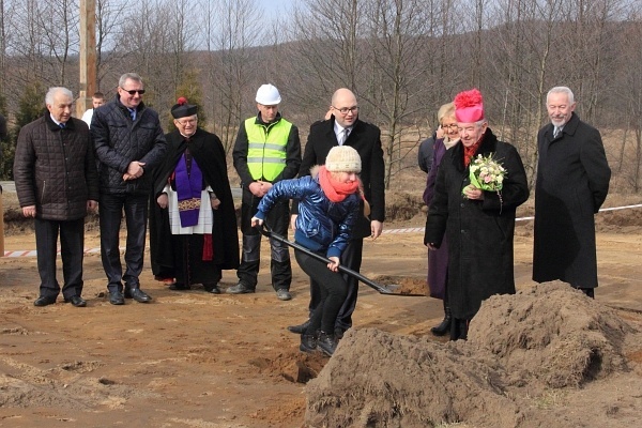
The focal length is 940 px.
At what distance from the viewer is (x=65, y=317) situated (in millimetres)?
8789

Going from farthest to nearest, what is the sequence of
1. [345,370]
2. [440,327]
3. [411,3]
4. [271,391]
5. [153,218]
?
[411,3]
[153,218]
[440,327]
[271,391]
[345,370]

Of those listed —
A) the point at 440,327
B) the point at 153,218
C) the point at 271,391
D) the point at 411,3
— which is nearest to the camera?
the point at 271,391

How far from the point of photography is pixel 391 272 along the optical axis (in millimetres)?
12156

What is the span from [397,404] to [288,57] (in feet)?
80.7

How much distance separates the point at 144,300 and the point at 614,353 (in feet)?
16.9

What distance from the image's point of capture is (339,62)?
24922 mm

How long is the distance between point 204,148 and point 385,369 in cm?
552

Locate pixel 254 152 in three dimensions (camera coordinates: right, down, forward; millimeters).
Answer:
(-707, -651, 9914)

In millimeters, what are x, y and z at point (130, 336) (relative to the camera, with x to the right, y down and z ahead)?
(-1631, 1046, 8008)

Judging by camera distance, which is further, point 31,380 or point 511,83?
point 511,83

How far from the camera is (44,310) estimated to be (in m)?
9.04

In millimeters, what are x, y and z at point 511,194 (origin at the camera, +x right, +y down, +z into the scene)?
(1370, -142, 6727)

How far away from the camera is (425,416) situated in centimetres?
500

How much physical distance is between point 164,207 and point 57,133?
1535 mm

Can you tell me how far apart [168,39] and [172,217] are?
2350 centimetres

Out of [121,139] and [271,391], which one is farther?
[121,139]

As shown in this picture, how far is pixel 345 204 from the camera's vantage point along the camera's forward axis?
7133 millimetres

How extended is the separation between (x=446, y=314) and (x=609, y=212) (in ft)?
39.8

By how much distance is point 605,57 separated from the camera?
25.3 meters

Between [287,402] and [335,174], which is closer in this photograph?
[287,402]

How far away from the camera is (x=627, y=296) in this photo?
1054 centimetres

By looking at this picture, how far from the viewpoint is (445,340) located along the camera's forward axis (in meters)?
8.14
